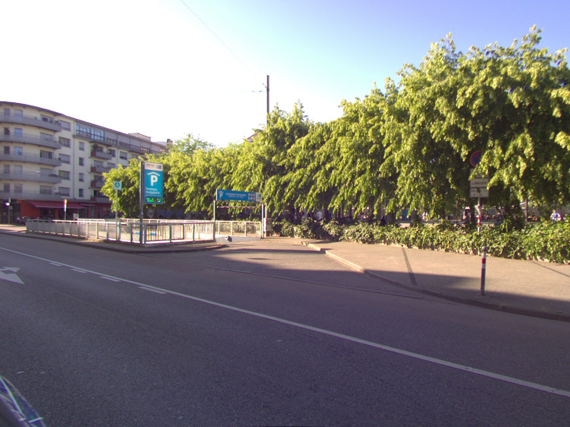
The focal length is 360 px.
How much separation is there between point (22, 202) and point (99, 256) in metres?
53.8

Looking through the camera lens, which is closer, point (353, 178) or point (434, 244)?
point (434, 244)

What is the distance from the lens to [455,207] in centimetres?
1390

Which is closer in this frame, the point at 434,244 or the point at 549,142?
the point at 549,142

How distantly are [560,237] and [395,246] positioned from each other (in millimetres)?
6391

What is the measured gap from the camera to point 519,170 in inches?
433

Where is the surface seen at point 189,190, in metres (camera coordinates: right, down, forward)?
(-8.51, -1.97, 31.78)

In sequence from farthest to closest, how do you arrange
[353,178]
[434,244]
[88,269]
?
[353,178] > [434,244] > [88,269]

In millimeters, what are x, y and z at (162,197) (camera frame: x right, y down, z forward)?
(-6181, -788, 17983)

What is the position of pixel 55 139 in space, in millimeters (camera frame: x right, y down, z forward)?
(-38814, -12182, 60436)

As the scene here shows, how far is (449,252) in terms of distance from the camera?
44.5 feet

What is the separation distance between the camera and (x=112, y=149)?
72616 mm

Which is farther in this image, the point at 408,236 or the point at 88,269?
the point at 408,236

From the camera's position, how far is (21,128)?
55763 millimetres

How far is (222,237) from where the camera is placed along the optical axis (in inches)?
977

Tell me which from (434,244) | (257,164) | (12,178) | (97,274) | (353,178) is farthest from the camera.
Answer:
(12,178)

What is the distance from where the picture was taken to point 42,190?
58.7 m

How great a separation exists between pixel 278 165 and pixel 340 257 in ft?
36.6

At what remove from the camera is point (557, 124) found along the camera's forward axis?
11011 millimetres

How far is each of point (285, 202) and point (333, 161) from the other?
4.79 metres

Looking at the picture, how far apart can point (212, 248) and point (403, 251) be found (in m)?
8.35

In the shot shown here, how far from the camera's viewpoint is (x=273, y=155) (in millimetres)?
24297

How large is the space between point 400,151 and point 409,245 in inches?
167
